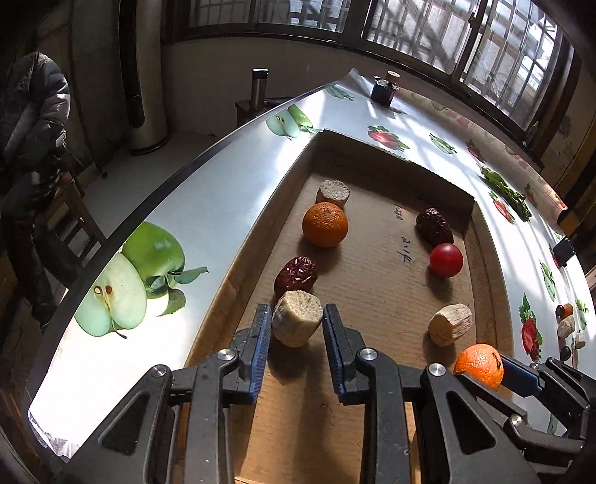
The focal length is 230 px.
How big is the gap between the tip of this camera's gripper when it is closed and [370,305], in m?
0.054

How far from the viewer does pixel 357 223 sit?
19.1 cm

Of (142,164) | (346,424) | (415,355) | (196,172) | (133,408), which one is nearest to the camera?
(133,408)

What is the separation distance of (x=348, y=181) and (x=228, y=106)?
150.8 centimetres

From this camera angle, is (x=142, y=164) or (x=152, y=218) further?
(x=142, y=164)

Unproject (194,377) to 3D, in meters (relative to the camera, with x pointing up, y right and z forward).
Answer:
(-0.045, -0.036, 0.066)

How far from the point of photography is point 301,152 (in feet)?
0.598

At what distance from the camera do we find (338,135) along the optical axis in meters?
0.214

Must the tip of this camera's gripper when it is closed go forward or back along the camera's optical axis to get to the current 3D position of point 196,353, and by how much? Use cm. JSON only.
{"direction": "back", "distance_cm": 4.2}

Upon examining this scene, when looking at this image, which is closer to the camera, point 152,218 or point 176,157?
point 152,218

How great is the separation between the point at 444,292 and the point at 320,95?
0.375 meters

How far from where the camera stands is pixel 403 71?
0.800 metres

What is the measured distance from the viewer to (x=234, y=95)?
122.2 centimetres

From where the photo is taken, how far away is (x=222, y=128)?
1.457 m

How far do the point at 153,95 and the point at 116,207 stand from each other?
2.773ft

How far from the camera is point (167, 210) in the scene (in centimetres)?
14.4

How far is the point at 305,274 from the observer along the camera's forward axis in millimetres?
137

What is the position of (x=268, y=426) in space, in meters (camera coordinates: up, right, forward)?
(-0.096, -0.016, 0.097)

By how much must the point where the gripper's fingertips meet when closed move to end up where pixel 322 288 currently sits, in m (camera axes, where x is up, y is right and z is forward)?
(0.010, 0.017, 0.021)

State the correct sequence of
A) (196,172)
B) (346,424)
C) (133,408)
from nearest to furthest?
(133,408) → (346,424) → (196,172)

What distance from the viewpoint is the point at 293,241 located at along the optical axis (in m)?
0.172

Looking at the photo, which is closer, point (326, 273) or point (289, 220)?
point (326, 273)

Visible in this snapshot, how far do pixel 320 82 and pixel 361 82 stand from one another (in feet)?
2.392

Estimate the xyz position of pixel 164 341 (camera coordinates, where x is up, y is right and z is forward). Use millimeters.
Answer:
(-54, -79, 112)

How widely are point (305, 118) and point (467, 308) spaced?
0.298 metres

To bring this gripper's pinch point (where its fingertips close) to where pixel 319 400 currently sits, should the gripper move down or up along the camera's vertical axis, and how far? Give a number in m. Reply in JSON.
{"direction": "down", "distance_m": 0.050}

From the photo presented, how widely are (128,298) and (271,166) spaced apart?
0.558 feet
